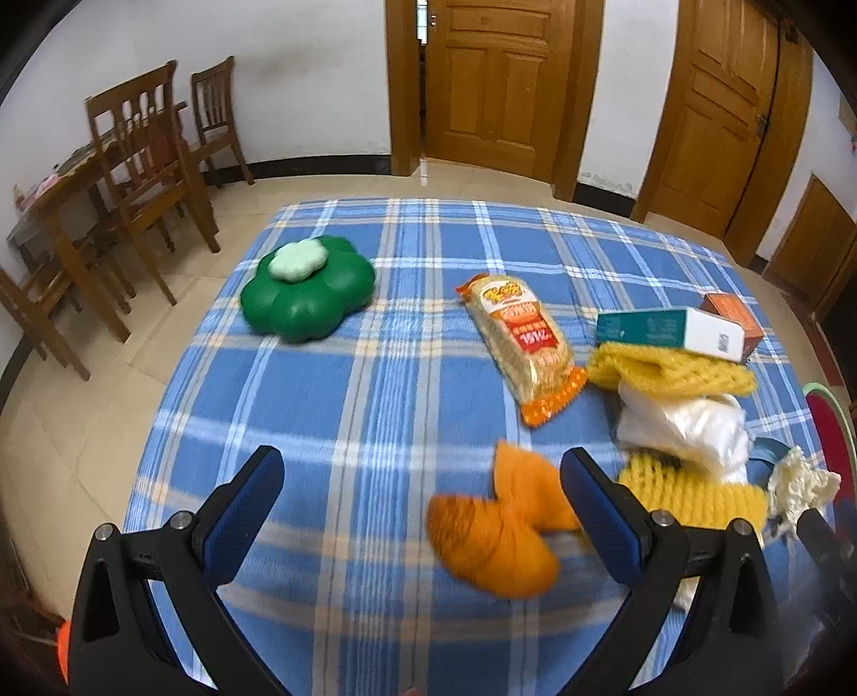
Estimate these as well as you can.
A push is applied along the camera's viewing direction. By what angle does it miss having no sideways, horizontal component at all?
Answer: 38°.
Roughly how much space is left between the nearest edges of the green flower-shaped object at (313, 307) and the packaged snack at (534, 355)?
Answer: 55 mm.
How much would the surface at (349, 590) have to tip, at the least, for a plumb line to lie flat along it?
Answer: 90°.
